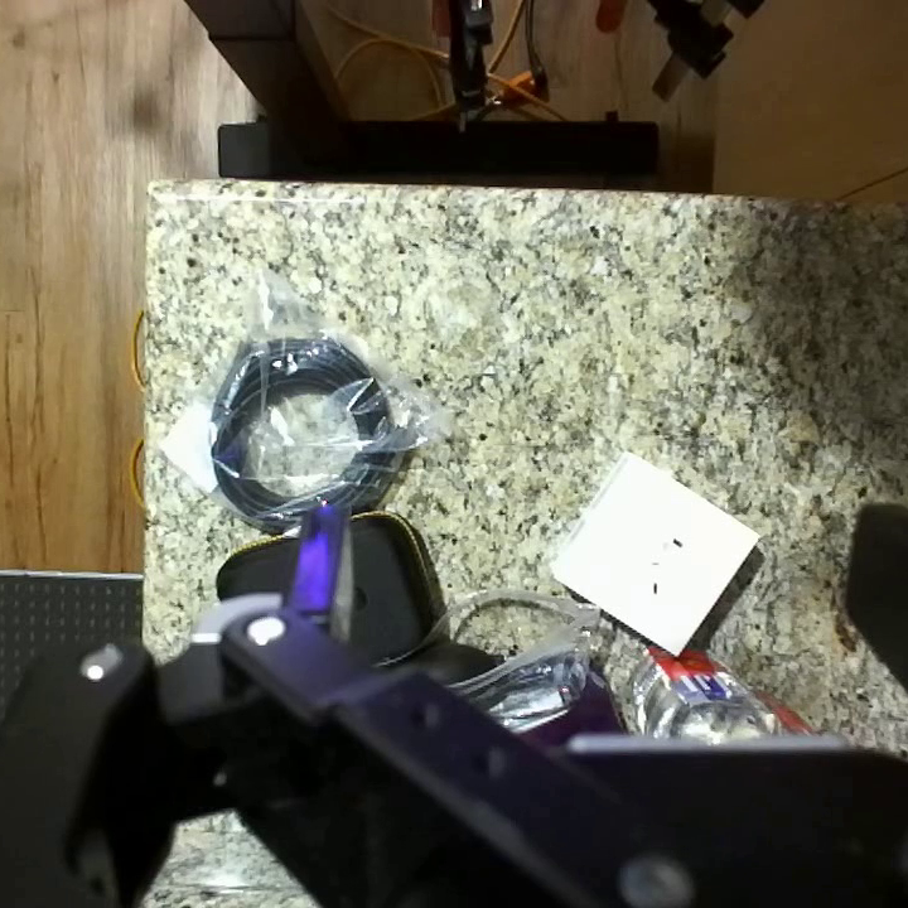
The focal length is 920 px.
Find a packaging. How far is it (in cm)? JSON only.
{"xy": [296, 433], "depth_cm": 65.6}
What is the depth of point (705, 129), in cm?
143.0
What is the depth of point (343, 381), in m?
0.640
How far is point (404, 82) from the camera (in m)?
1.451
